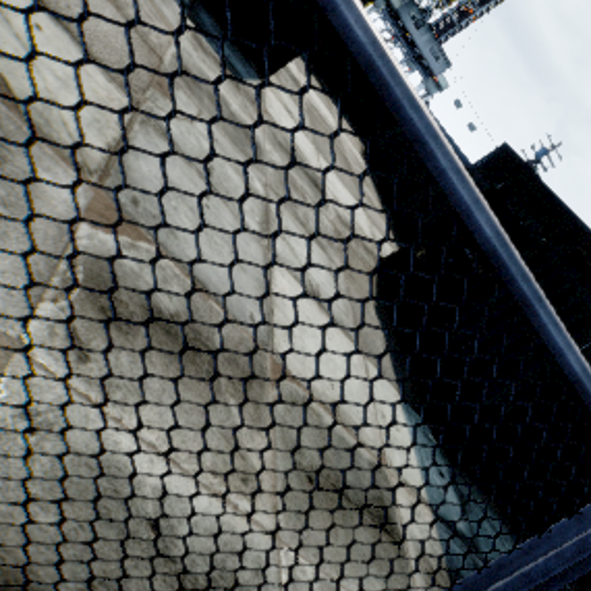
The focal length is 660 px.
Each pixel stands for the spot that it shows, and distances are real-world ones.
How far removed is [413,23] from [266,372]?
191ft

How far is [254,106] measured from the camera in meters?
12.0

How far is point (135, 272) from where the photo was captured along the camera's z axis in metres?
4.88

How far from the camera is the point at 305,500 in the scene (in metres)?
4.94

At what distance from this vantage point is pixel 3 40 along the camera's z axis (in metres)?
5.32

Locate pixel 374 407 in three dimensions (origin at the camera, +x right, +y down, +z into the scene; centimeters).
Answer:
(95, 129, 764)

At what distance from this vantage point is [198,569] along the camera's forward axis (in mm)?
3567

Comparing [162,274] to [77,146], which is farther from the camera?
[162,274]

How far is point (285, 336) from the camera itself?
21.5 ft

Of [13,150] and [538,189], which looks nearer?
[13,150]

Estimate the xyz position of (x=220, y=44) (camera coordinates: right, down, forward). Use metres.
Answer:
(-0.13, -0.47, 1.29)

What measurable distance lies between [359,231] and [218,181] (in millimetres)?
6602

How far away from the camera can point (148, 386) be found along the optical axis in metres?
4.18

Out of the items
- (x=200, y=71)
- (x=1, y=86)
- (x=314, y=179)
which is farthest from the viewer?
(x=314, y=179)

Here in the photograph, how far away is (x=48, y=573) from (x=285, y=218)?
678cm

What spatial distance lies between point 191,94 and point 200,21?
4.08m

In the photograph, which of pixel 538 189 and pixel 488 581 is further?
pixel 538 189

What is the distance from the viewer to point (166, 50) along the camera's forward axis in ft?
29.9

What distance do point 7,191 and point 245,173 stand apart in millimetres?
3177

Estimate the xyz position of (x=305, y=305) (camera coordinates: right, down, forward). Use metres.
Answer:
(0.17, 0.12, 7.71)

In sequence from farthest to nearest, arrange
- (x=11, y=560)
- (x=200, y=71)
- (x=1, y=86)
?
(x=200, y=71) > (x=1, y=86) > (x=11, y=560)

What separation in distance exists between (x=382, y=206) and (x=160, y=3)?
11.0 metres

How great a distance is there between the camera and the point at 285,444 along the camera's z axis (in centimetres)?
520
